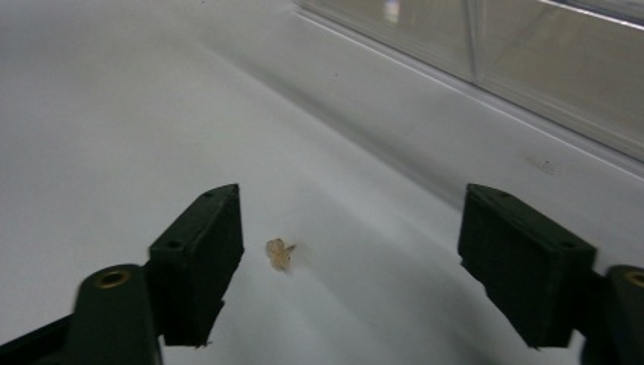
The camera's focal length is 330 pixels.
**At which pixel can you see a crumb, and how far away, in inches? Answer "null" if you can't see it.**
(x=280, y=253), 5 inches

**Give the depth of point (x=354, y=297) relative to the camera. Measure in inches. A rough figure will do. Tell me briefly.**
5 inches.

